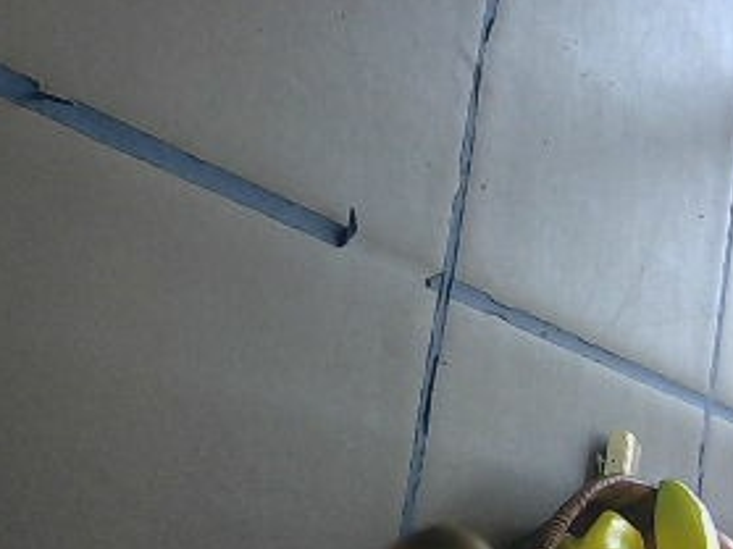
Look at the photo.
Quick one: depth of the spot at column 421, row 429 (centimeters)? ~59.6cm.
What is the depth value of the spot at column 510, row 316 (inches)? ~26.2in.
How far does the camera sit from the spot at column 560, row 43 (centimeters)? ~70.1cm.
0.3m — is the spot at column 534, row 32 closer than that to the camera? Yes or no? No.
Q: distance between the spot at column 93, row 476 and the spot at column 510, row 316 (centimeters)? ~30.4cm.
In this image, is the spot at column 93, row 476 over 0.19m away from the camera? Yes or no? Yes.
